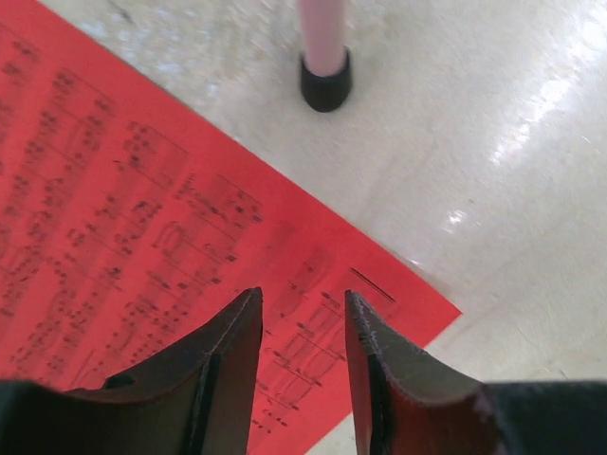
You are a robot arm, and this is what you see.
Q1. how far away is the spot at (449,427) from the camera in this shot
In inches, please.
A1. The camera is 1.6 in from the spot at (449,427).

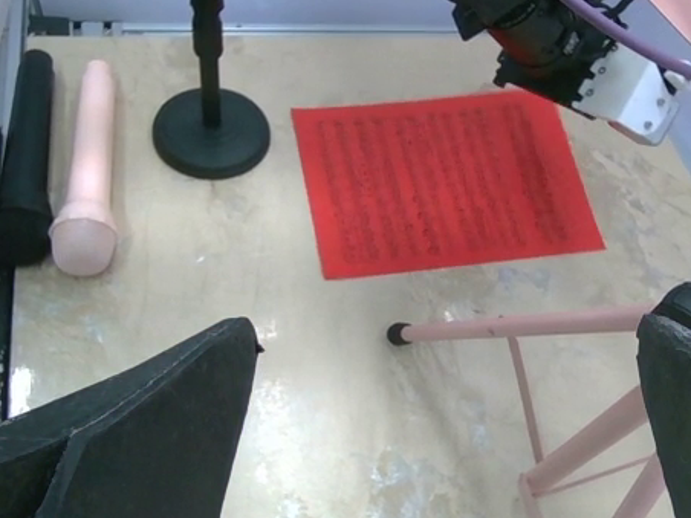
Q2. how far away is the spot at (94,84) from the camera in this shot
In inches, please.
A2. The camera is 26.1 in from the spot at (94,84).

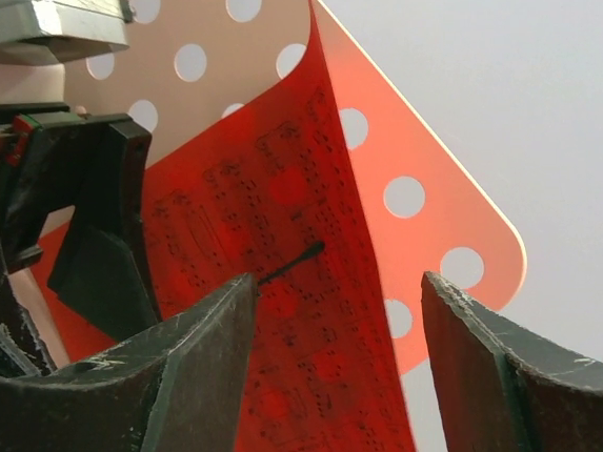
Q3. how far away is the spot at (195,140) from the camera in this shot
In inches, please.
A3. The camera is 10.3 in from the spot at (195,140).

